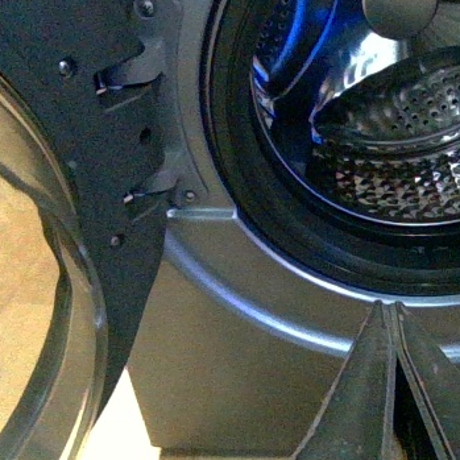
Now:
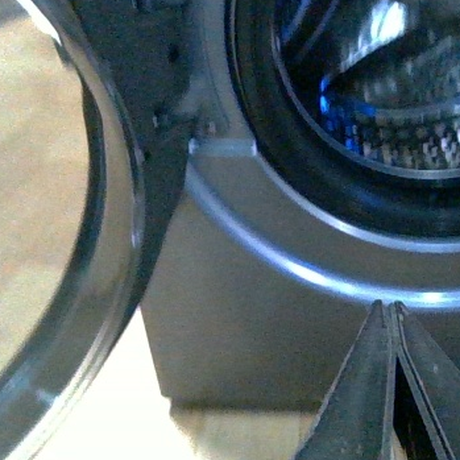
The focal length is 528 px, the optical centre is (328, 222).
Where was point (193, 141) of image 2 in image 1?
[170, 210]
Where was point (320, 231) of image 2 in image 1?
[306, 290]
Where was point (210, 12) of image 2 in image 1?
[184, 86]
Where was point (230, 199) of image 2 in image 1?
[212, 262]
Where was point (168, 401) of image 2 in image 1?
[157, 450]
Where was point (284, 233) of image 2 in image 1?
[268, 293]
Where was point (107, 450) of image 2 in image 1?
out of view
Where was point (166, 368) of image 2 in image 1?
[154, 418]
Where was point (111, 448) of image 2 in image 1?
out of view
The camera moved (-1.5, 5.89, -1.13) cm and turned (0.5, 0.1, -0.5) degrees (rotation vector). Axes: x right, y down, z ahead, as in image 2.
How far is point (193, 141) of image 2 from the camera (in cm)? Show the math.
Same point in image 1: (170, 210)
Lens distortion: small
With the camera's turn undone = (170, 210) rotated by (-0.5, -0.1, 0.5) degrees = (169, 213)
Shift in y = 213 − 141 = 72 px
Pixels from centre = 213 − 222 = -9 px
Depth = (focal length × move down − pixels from centre × move ahead) / shift = (528 × 5.89 − (-9) × (-1.13)) / 72 = (3109.92 − 10.17) / 72 = 3099.75 / 72 = 43.1 cm
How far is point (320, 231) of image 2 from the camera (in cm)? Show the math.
Same point in image 1: (306, 290)
Lens distortion: small
With the camera's turn undone = (306, 290) rotated by (-0.5, -0.1, 0.5) degrees = (304, 294)
Shift in y = 294 − 231 = 63 px
Pixels from centre = 294 − 222 = 72 px
Depth = (focal length × move down − pixels from centre × move ahead) / shift = (528 × 5.89 − 72 × (-1.13)) / 63 = (3109.92 − (-81.36)) / 63 = 3191.28 / 63 = 50.7 cm
